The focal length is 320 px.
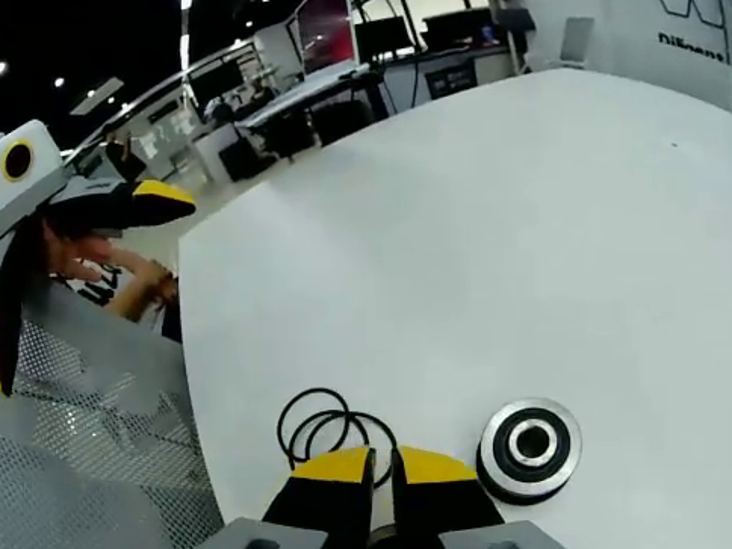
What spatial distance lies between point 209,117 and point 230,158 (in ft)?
1.613

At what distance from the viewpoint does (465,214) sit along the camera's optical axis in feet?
0.819

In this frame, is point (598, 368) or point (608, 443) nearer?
point (608, 443)

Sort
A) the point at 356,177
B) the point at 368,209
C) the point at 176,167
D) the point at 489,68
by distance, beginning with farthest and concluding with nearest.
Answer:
the point at 176,167 > the point at 489,68 > the point at 356,177 > the point at 368,209

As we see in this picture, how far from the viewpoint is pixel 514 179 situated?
10.48 inches

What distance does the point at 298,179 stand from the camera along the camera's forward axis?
44.4 cm

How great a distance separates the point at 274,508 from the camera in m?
0.062

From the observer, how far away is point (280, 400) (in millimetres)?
176

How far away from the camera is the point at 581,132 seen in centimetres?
30.5

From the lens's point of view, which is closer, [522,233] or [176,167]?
[522,233]

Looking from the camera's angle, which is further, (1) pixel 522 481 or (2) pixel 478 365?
(2) pixel 478 365

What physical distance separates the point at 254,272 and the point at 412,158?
22.7 centimetres

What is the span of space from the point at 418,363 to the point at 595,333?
100 mm

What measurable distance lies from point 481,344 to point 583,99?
1.728 ft

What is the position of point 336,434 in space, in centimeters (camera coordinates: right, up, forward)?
(-1.6, -8.1, 14.9)

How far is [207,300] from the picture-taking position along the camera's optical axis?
0.285 m

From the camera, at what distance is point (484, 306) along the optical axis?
17.7 cm

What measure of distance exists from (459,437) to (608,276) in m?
0.135

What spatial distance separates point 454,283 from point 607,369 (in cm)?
10.8

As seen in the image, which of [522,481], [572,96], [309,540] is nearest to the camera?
[309,540]

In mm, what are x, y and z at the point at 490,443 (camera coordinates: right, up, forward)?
(48, -66, 106)

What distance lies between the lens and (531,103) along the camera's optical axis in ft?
1.416

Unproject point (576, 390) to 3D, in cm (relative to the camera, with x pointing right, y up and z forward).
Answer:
(10.0, -5.5, 12.1)
